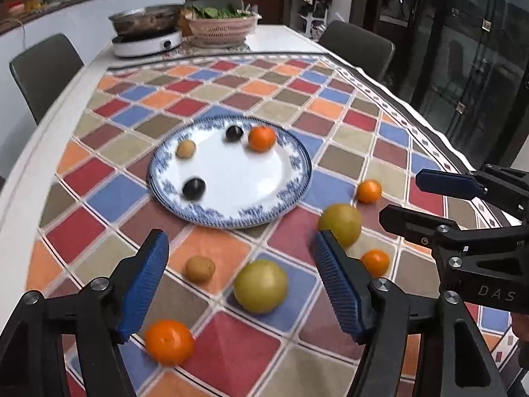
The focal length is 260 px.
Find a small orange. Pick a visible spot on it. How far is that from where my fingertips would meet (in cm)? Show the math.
Where the fingertips would meet: at (240, 234), depth ≈ 13.1 cm
Small orange: at (261, 137), depth ≈ 36.3 cm
Forward = object depth - fingertip depth = 36.3 - 13.1 = 23.2 cm
Right of the fingertips ≈ 2.9 cm
Down from the fingertips ≈ -7.8 cm
Straight-line distance = √(forward² + right² + down²) = √(23.2² + 2.9² + (-7.8)²) = 24.6 cm
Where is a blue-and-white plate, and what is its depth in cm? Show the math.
Position in the image: (251, 187)
Opposite edges: (148, 172), (311, 172)
Apparent size = 311 - 148 = 163 px
True size ≈ 21.5 cm
Distance from the camera = focal length × true size / apparent size = 260 × 21.5 / 163 = 34.3 cm
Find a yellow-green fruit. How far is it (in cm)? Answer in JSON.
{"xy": [261, 284], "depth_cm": 19.3}
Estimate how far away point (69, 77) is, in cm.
76.9
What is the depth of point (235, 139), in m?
0.388
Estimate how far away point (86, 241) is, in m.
0.255
